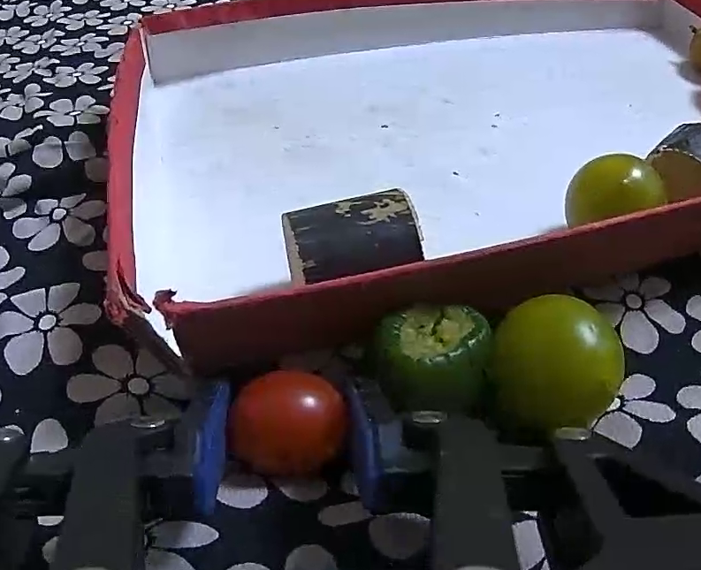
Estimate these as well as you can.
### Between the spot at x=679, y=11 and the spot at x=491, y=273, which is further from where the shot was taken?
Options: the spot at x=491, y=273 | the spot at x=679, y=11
the spot at x=679, y=11

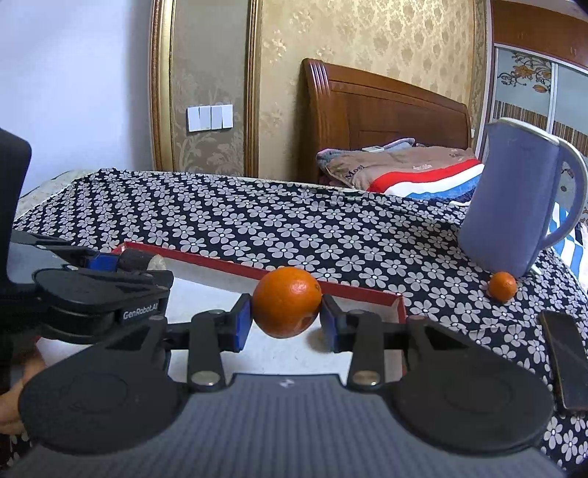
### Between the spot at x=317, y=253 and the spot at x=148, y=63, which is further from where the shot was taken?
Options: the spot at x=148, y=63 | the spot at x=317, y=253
the spot at x=148, y=63

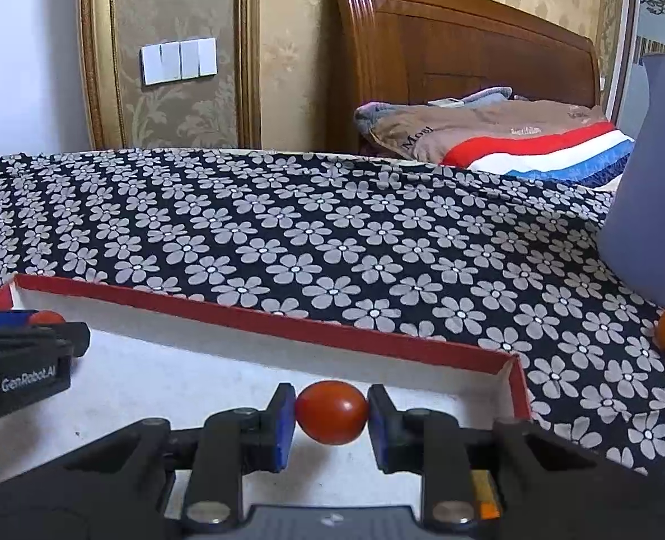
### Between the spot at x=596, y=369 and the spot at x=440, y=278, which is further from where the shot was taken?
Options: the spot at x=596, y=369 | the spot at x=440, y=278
the spot at x=440, y=278

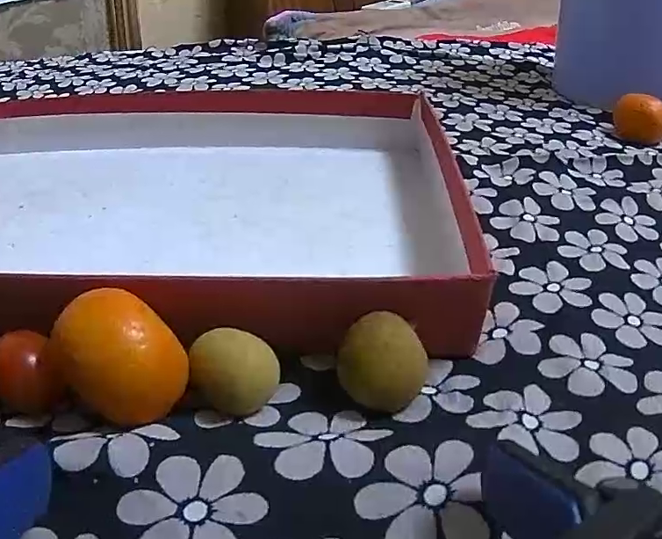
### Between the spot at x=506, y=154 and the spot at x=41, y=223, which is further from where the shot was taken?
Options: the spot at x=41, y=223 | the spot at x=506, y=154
the spot at x=506, y=154

